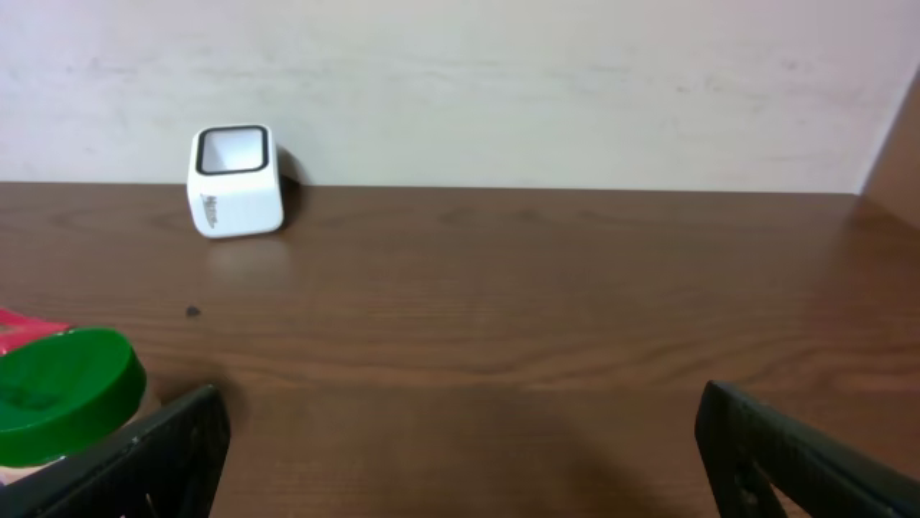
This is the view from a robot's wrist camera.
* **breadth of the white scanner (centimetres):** 9
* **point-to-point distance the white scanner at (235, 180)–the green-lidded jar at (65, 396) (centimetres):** 30
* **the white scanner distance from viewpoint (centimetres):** 47
